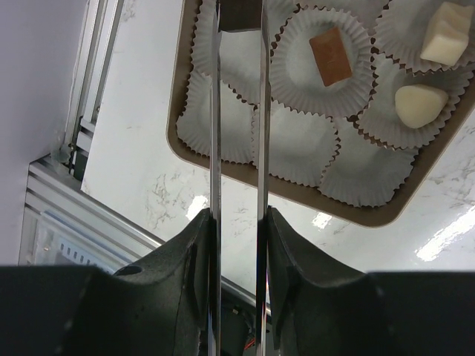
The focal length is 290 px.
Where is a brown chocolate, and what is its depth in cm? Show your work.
Position in the image: (327, 46)
Edge pixels: (323, 33), (338, 81)
Size in pixels = √((338 - 323)² + (81 - 33)²) = 50 px
Physical size ≈ 3.4 cm
Distance = focal length · physical size / size in pixels = 290 · 3.4 / 50 = 19.7 cm
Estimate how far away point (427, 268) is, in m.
0.284
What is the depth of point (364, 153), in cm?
23.0
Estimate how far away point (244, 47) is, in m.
0.229
